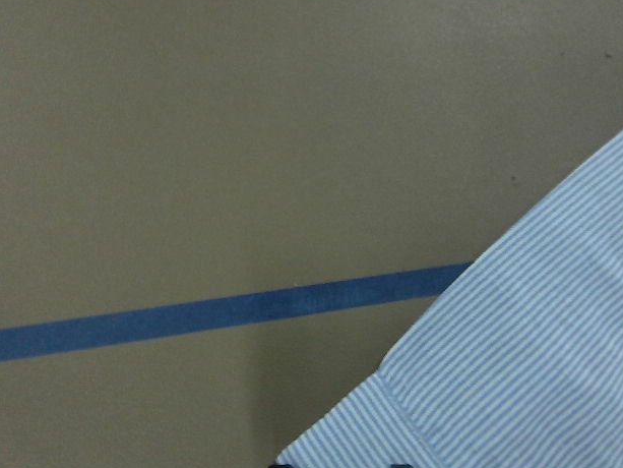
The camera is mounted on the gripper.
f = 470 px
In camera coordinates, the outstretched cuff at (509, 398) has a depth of 0.162 metres.
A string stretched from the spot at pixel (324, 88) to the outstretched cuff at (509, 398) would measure 0.128 metres.
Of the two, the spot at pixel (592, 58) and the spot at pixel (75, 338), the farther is the spot at pixel (592, 58).
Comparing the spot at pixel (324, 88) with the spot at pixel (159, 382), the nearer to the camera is the spot at pixel (159, 382).
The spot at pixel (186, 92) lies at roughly 0.170 metres from the camera.
